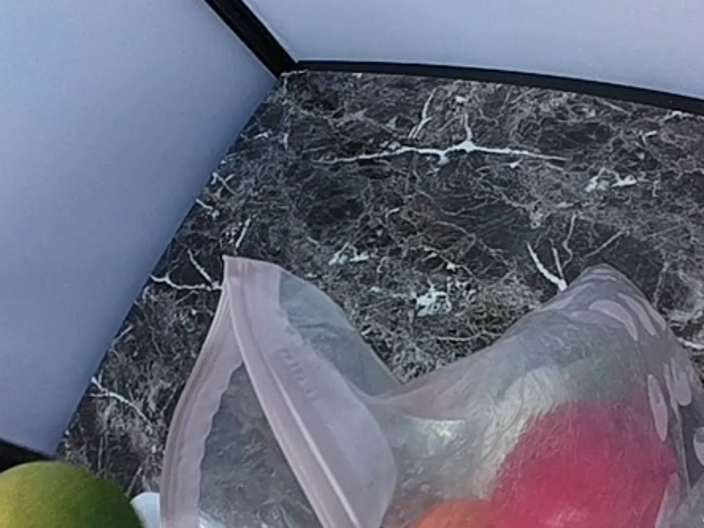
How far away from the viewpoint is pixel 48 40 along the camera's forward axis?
1.817ft

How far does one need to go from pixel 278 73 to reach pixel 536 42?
0.431 metres

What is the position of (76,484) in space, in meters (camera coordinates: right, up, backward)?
(-0.068, -0.054, -0.114)

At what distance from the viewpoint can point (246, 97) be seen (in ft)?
2.577

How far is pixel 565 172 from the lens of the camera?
1.444 feet

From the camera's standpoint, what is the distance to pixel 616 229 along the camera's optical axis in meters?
0.392

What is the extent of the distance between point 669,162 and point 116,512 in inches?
17.53

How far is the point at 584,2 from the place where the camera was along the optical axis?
40.5cm

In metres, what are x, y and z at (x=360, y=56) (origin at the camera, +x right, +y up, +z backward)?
(0.011, 0.276, -0.688)

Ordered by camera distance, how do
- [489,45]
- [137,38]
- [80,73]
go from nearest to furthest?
[489,45] → [80,73] → [137,38]

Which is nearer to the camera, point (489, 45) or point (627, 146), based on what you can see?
point (627, 146)

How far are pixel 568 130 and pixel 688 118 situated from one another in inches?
4.43

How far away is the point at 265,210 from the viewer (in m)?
0.622

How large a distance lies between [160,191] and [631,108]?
0.598 meters

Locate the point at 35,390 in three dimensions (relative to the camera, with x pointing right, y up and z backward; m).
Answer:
(-0.437, -0.172, -0.649)

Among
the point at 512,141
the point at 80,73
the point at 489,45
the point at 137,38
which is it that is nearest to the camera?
the point at 512,141

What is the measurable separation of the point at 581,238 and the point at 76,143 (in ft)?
1.930

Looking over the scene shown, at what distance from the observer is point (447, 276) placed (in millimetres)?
455

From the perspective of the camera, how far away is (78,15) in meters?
0.571

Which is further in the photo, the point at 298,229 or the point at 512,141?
the point at 298,229

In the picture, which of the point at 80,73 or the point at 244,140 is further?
the point at 244,140

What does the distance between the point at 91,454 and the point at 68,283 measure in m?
0.226

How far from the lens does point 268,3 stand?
676 mm
